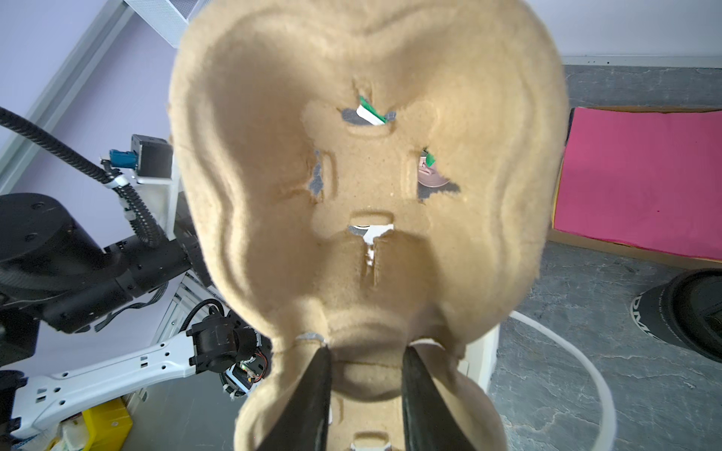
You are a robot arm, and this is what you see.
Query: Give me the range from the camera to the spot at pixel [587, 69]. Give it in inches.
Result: The camera sees the spot at pixel [587, 69] at a depth of 19.5 inches.
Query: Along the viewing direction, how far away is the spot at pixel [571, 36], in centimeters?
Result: The spot at pixel [571, 36] appears at a camera distance of 47.8 centimeters.
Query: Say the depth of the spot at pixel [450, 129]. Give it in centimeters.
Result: Along the camera's viewing axis, the spot at pixel [450, 129] is 7.5 centimeters out.
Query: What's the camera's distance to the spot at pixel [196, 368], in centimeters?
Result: From the viewpoint of this photo, the spot at pixel [196, 368] is 42.9 centimeters away.
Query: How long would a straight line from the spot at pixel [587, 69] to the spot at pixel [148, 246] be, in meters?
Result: The distance from the spot at pixel [587, 69] to the spot at pixel [148, 246] is 0.760 meters.
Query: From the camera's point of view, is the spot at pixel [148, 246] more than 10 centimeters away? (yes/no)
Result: yes
